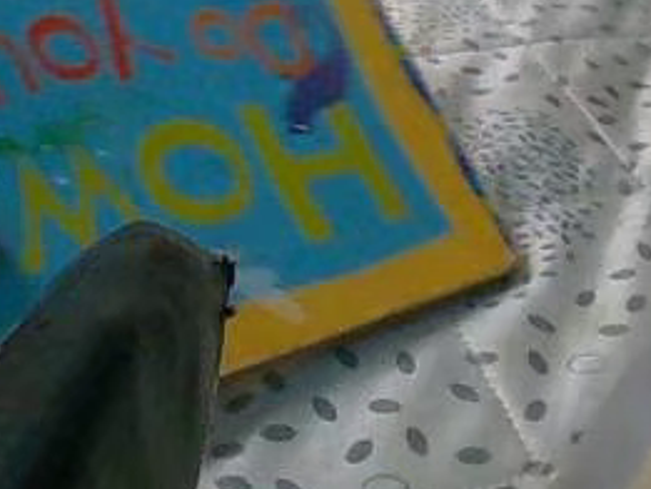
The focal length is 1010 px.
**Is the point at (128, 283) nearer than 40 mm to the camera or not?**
No.

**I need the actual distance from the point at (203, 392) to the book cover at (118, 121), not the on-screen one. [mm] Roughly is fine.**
198

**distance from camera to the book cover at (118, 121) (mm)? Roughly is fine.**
286

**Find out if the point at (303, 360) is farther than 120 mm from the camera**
Yes.

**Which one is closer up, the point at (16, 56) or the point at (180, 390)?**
point at (180, 390)

